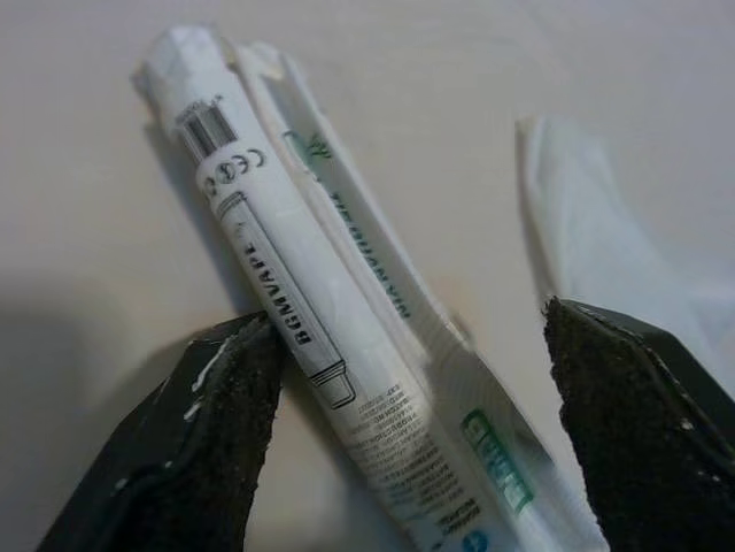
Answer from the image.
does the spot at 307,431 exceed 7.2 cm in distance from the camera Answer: Yep.
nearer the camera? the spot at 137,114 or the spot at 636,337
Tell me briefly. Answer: The spot at 636,337 is closer to the camera.
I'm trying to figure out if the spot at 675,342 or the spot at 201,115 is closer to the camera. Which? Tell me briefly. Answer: The spot at 675,342 is the nearer one.
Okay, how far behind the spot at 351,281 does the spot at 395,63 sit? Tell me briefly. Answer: Something like 4.6 cm.
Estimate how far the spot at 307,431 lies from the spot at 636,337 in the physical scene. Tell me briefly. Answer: ~7.0 cm
